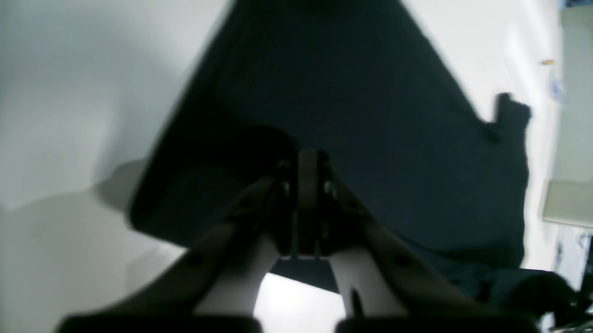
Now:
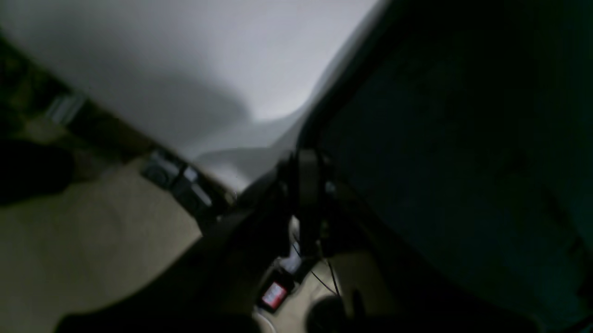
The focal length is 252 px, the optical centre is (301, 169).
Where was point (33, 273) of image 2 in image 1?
out of view
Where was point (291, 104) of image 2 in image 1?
out of view
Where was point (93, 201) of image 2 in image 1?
out of view
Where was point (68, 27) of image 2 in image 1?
out of view
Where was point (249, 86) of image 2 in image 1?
out of view
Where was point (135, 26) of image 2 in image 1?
out of view
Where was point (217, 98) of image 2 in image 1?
out of view
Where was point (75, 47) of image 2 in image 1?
out of view
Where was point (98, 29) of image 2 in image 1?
out of view
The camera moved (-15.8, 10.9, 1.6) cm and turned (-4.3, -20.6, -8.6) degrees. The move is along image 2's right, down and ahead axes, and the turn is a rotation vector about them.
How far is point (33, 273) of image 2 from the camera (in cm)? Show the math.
Match in image 1: out of view, so can't triangulate
Depth by eye ~ 74.7 cm
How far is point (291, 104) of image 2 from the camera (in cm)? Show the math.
Match in image 1: out of view, so can't triangulate
Depth by eye ~ 14.3 cm
